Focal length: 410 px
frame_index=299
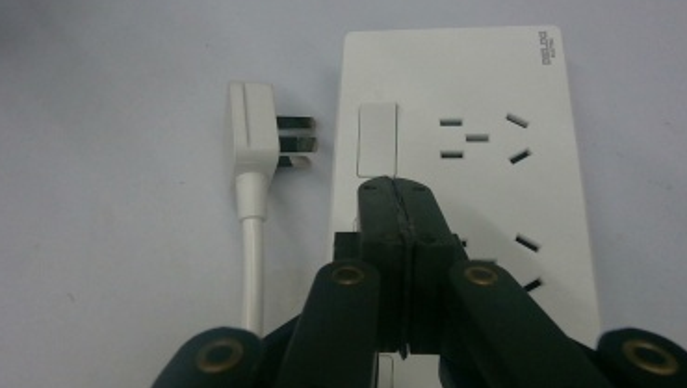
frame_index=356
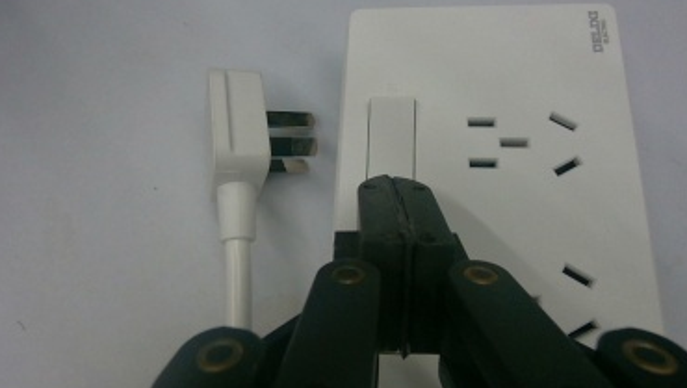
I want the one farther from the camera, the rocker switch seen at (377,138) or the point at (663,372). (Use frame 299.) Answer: the rocker switch seen at (377,138)
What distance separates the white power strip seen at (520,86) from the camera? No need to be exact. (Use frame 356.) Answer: 0.12 metres
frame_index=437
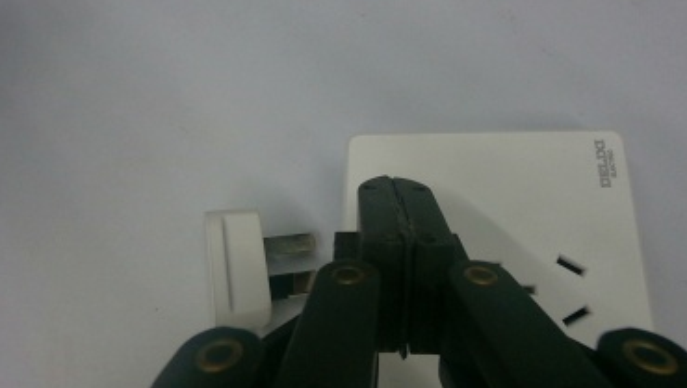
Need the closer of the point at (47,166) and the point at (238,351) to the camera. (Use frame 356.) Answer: the point at (238,351)
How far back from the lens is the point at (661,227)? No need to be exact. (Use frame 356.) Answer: 0.12 metres
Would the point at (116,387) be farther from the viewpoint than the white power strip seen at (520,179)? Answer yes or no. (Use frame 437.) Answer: yes
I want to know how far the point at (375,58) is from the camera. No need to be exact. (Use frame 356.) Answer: 0.13 metres
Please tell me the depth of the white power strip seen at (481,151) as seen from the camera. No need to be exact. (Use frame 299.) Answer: 0.14 metres
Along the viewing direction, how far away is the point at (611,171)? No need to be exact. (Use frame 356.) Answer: 0.11 metres
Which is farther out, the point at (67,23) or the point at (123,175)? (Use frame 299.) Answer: the point at (67,23)
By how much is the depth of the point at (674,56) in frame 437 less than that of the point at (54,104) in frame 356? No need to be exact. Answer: 0.02 metres
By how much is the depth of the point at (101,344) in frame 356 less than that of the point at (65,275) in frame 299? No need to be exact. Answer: 0.04 metres
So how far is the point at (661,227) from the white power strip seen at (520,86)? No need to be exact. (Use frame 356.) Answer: 0.06 metres
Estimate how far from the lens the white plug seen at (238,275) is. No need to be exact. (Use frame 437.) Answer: 0.11 metres
